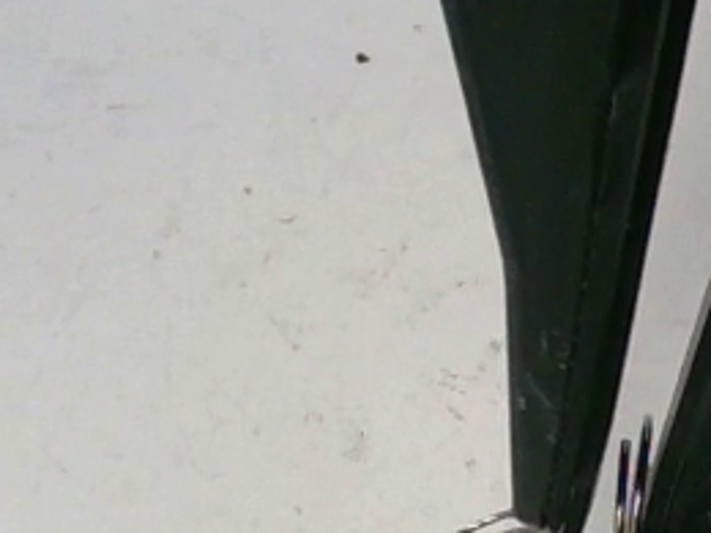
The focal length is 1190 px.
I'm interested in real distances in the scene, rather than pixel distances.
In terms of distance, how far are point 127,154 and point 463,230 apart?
18.1 centimetres

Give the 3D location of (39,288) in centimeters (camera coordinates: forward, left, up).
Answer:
(55.6, 12.9, -1.2)

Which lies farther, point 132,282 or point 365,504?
point 132,282

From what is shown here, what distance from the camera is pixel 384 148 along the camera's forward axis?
52.4 cm

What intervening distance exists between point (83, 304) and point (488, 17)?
1.523 feet

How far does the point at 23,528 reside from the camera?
0.48 meters

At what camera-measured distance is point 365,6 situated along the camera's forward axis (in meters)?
0.58

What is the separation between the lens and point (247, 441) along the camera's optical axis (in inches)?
18.09

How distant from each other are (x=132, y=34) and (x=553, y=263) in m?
0.56

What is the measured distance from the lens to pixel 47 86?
0.64 m

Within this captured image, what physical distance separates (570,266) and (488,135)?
15 mm

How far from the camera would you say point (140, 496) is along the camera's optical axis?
1.524 ft

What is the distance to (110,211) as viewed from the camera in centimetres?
56.7

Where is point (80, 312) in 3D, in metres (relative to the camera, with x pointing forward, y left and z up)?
(0.537, 0.109, -0.021)

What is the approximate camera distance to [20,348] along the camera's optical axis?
1.764ft

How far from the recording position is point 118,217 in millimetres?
564

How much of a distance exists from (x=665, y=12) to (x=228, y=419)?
39.1 centimetres

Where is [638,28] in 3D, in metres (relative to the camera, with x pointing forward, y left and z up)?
(0.091, -0.022, 0.018)

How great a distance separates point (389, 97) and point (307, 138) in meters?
0.04
